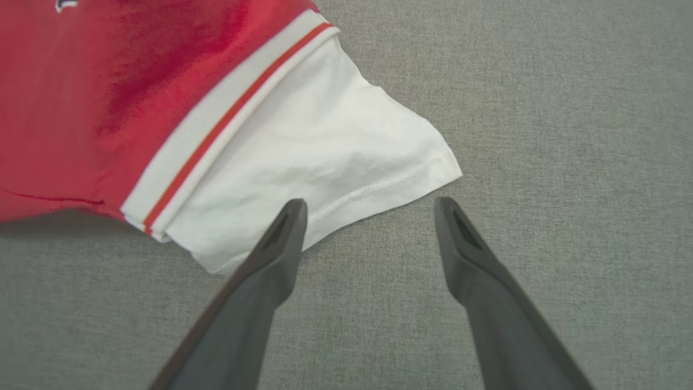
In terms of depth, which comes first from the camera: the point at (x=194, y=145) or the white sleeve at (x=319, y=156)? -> the point at (x=194, y=145)
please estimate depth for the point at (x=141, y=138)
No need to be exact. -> 12 cm
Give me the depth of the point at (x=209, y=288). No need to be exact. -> 17 cm
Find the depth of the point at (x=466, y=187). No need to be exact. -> 18 cm
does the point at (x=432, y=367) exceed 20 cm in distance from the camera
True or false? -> false
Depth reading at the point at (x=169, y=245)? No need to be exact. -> 18 cm
